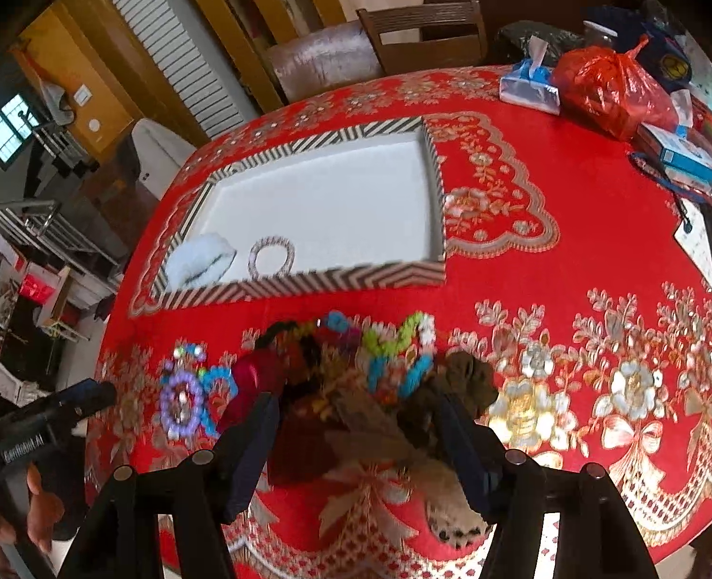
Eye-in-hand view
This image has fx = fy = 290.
**Kindly provide the distance between the spot at column 120, row 260 and the red tablecloth at column 566, row 213. (Unit: cm) Round it.**
240 cm

**Find the real distance, not the image one, between the white scrunchie at column 201, row 263 and the spot at column 151, row 202. (Unit: cm) Round it.**
82 cm

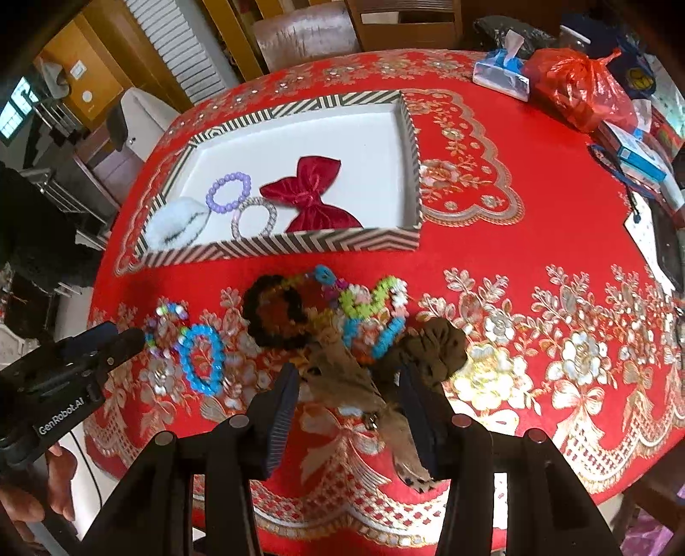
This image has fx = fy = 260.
**Kindly provide the distance between the dark scrunchie at column 274, row 316 and the spot at column 457, row 157. (Unit: cm) Round it.**
25 cm

**Find the real distance, not the image one, between the brown fabric hair bow at column 342, row 367 and the spot at column 476, row 382. (Unit: cm) Round it.**
10 cm

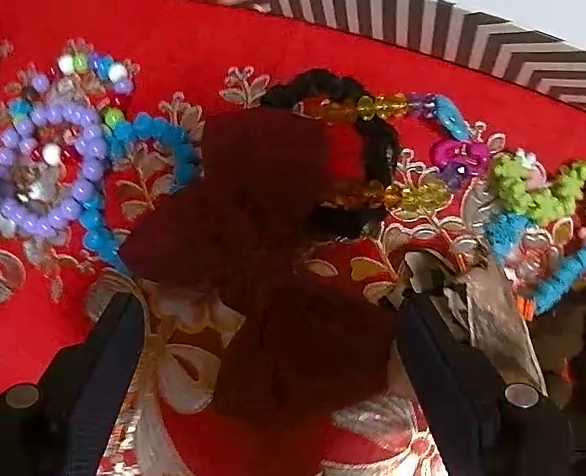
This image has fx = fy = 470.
**Kindly provide the distance between the dark red scrunchie at column 258, row 235 and the spot at column 317, row 470. (Unit: cm) Round it.**
8 cm

**Find the real distance, not the image one, between the striped tray at column 411, row 23 and the spot at column 559, row 44. (Unit: cm) Round it.**
6 cm

